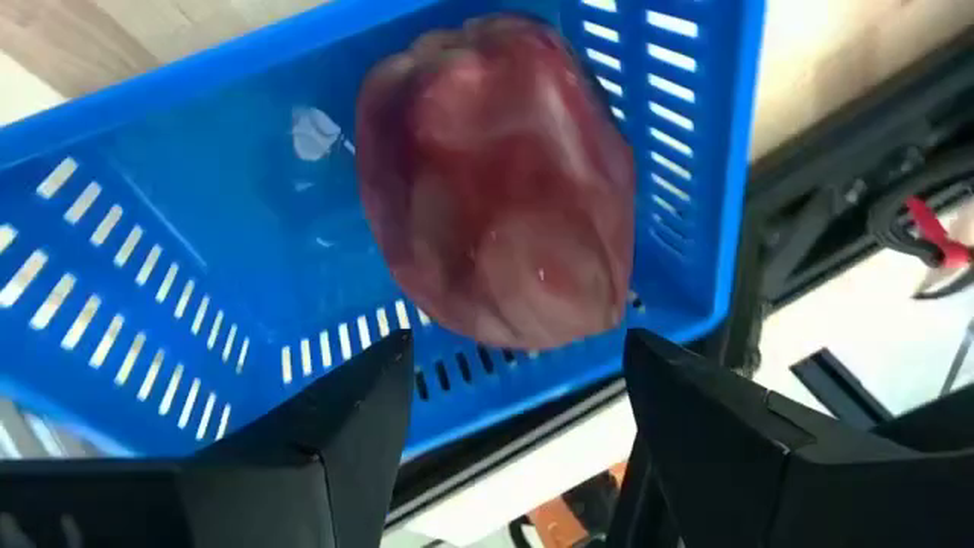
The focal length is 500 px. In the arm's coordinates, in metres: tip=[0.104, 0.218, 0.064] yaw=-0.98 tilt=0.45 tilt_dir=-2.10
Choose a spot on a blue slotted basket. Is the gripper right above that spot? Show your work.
Blue slotted basket: at (137, 213)
Going straight down, the gripper lands at: (475, 179)
Error right in the picture ≈ -0.096 m
Error up in the picture ≈ 0.008 m (measured in the arm's xy plane; from this camera angle, the point appears below the landing spot)
Picture right, in the arm's axes = (cos(yaw), sin(yaw)) = (cos(-0.98), sin(-0.98)) = (0.557, -0.830)
Picture up, in the arm's axes = (-sin(yaw), cos(yaw)) = (0.830, 0.557)
Move = error right × picture right + error up × picture up = -0.096 × (0.557, -0.830) + 0.008 × (0.830, 0.557) = (-0.047, 0.084) m
Goal = tip + move = (0.104, 0.218) + (-0.047, 0.084) = (0.057, 0.302) m
Distance to move = √((-0.047)² + 0.084²) = 0.096 m
Lined up (within 0.02 m)? 0.096 ≥ 0.02, so no
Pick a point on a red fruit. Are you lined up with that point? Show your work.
Red fruit: at (502, 198)
Going straight down, the gripper lands at: (475, 179)
Error right in the picture ≈ -0.003 m
Error up in the picture ≈ 0.028 m (measured in the arm's xy plane; from this camera angle, the point appears below the landing spot)
Picture right, in the arm's axes = (cos(yaw), sin(yaw)) = (cos(-0.98), sin(-0.98)) = (0.557, -0.830)
Picture up, in the arm's axes = (-sin(yaw), cos(yaw)) = (0.830, 0.557)
Move = error right × picture right + error up × picture up = -0.003 × (0.557, -0.830) + 0.028 × (0.830, 0.557) = (0.022, 0.018) m
Goal = tip + move = (0.104, 0.218) + (0.022, 0.018) = (0.126, 0.236) m
Distance to move = √(0.022² + 0.018²) = 0.028 m
Lined up (within 0.02 m)? 0.028 ≥ 0.02, so no
